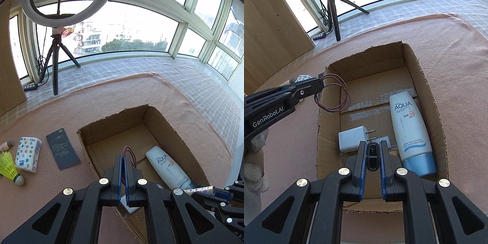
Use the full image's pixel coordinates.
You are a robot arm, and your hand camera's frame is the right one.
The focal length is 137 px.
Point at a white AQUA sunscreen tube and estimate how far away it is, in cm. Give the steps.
Location: (409, 124)
Edges: (395, 138), (426, 130)
Apparent size = √((426 - 395)² + (138 - 130)²) = 32 px
Physical size ≈ 4.6 cm
Depth = focal length × physical size / apparent size = 137 × 4.6 / 32 = 19.7 cm
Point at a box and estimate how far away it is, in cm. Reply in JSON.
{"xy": [416, 62], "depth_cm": 20.2}
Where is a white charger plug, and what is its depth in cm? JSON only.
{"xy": [352, 138], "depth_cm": 21.7}
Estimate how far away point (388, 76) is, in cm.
27.6
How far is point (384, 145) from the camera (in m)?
0.108
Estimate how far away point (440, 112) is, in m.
0.217
